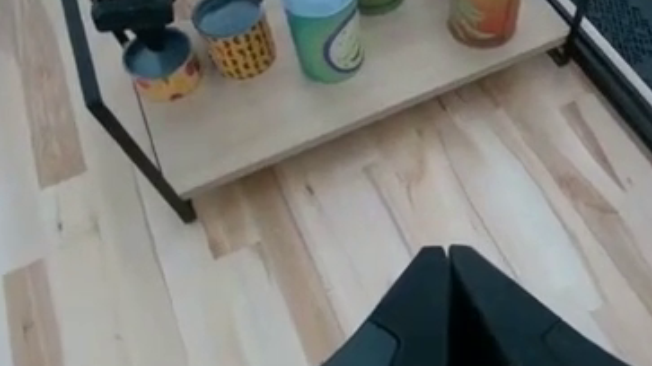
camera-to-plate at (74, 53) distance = no plate in view
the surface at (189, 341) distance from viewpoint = 0.493 metres
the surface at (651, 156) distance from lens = 0.511 metres
